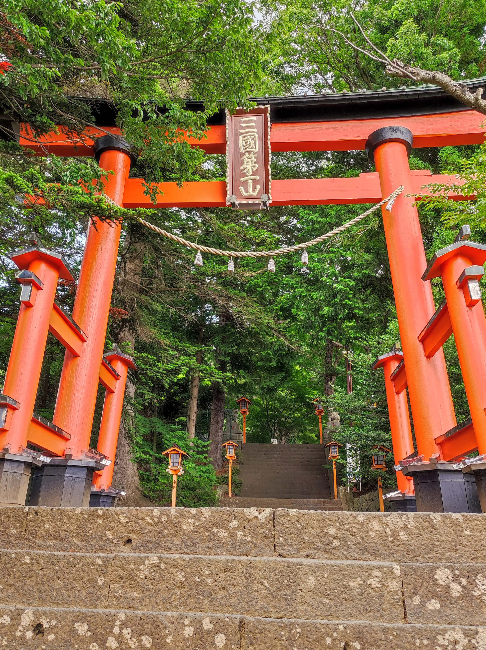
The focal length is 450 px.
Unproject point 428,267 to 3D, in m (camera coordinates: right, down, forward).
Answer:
(1.92, -0.60, 4.73)

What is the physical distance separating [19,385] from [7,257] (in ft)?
10.5

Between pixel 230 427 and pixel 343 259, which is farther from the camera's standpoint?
pixel 230 427

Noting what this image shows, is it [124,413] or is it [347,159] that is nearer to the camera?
[124,413]

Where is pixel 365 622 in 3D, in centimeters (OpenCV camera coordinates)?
(50, 121, 190)

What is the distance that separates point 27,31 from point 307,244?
3822 mm

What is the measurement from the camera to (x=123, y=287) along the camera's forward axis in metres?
8.68

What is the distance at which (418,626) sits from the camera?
1.85m

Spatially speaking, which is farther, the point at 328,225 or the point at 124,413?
the point at 328,225

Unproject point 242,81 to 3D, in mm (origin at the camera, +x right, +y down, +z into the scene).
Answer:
(-4, -2857, 5233)

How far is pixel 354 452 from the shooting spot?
10.4 m

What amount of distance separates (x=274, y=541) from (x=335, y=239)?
1097 centimetres

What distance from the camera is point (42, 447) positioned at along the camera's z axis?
4.39 meters

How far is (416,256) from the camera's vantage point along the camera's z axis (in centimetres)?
584

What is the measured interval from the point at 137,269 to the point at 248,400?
6.94 meters

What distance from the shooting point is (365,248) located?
456 inches

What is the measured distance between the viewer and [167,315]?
1186cm

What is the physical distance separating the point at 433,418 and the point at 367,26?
12.1m

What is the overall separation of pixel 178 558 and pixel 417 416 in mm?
3844

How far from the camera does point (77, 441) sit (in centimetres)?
499

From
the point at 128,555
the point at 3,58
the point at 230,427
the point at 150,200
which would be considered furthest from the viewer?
the point at 230,427

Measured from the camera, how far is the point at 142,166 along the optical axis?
267 inches

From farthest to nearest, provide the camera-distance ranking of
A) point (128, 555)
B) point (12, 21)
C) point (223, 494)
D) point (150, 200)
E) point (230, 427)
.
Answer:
point (230, 427) > point (223, 494) > point (150, 200) > point (12, 21) > point (128, 555)
